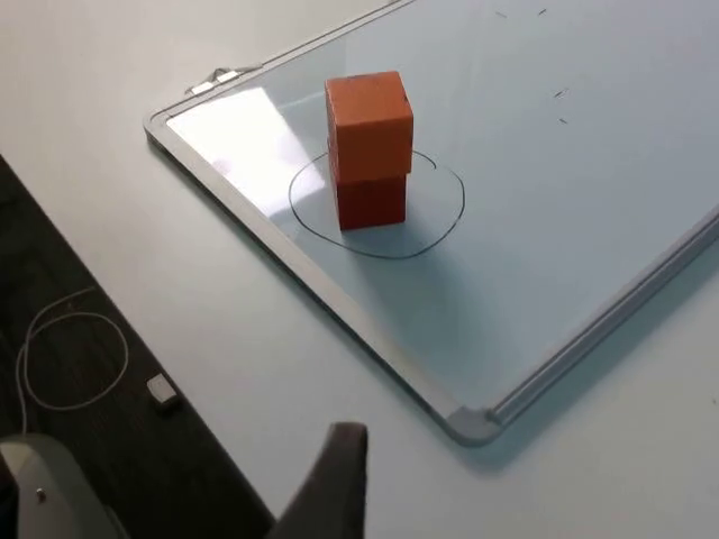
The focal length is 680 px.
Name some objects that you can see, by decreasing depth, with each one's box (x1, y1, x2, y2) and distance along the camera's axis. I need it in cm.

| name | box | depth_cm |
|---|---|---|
| whiteboard | [146, 0, 719, 442] | 55.7 |
| orange cube | [326, 72, 413, 230] | 43.6 |

